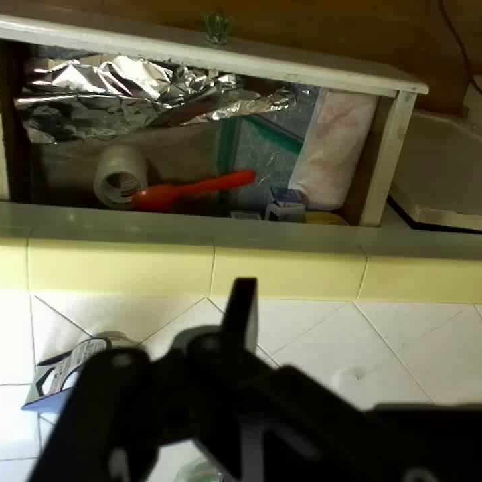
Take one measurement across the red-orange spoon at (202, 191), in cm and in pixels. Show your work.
Real size ≈ 14.6 cm
Edge pixels: (133, 203), (247, 184)
Apparent size = √((247 − 133)² + (203 − 184)²) = 116 px
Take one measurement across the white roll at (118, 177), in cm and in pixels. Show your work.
Real size ≈ 5.5 cm
Edge pixels: (95, 177), (146, 177)
Apparent size = 146 − 95 = 51 px
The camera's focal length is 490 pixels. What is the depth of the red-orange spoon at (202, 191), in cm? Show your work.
Depth = focal length × real size ÷ apparent size = 490 × 14.6 ÷ 116 = 61.7 cm
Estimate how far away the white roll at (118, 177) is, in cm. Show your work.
Depth = focal length × real size ÷ apparent size = 490 × 5.5 ÷ 51 = 52.8 cm
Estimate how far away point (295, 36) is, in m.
1.225
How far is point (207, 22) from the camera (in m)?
0.489
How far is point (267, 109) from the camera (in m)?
0.585
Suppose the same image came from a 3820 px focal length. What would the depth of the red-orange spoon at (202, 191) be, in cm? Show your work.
Depth = focal length × real size ÷ apparent size = 3820 × 14.6 ÷ 116 = 480.8 cm
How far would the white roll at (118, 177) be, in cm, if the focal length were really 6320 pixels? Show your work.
Depth = focal length × real size ÷ apparent size = 6320 × 5.5 ÷ 51 = 681.6 cm
